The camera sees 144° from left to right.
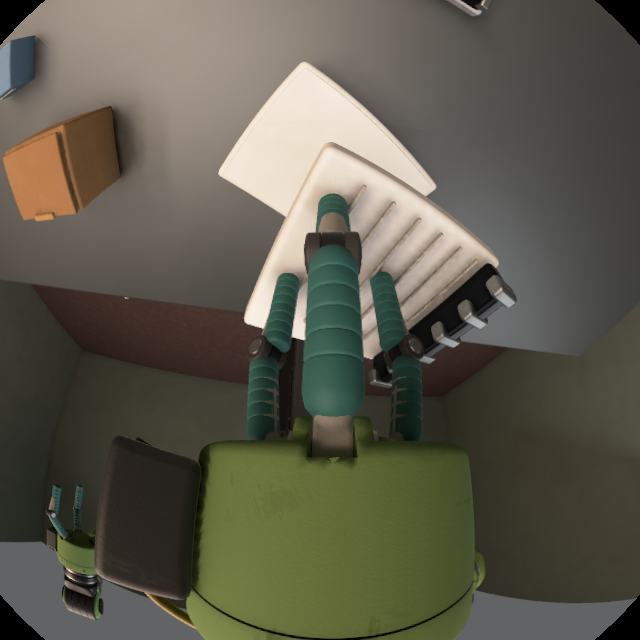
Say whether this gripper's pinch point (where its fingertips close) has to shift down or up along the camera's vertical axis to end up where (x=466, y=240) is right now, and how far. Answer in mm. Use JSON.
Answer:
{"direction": "up", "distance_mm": 20}

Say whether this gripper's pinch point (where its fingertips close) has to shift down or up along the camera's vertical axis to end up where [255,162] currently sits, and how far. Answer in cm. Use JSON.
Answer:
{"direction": "up", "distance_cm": 12.2}

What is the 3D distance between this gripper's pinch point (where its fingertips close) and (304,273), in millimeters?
24

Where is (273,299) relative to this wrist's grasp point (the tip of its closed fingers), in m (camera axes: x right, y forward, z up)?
(-0.033, 0.005, -0.014)

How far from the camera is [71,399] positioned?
1878mm

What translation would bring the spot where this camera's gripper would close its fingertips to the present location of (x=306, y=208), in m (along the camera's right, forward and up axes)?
(-0.014, -0.016, 0.028)

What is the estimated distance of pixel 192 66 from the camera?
0.147 metres

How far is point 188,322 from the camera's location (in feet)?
5.729

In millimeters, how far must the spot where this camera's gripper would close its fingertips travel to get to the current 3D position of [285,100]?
164

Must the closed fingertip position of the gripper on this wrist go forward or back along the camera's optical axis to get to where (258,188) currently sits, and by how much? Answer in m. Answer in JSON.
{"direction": "forward", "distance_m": 0.094}

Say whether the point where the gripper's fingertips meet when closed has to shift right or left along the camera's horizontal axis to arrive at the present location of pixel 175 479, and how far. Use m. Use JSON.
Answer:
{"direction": "left", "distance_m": 0.037}

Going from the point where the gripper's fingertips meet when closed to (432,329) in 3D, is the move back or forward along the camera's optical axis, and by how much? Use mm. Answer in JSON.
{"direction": "forward", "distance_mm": 28}

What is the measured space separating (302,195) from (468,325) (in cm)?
12.3

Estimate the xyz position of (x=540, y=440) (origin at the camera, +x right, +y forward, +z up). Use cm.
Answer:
(188.4, 141.5, -103.0)

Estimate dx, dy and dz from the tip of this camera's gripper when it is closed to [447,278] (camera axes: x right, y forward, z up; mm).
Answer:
(74, 17, 1)

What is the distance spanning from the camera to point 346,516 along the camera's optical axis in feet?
0.105

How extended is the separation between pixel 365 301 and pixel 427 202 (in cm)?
7.6

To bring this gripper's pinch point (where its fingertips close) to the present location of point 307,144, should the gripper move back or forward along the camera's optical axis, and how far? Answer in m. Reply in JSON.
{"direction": "forward", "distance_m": 0.059}

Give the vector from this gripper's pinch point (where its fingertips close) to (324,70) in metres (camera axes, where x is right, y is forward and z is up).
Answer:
(-0.003, 0.038, 0.226)

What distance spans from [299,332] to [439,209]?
131 millimetres
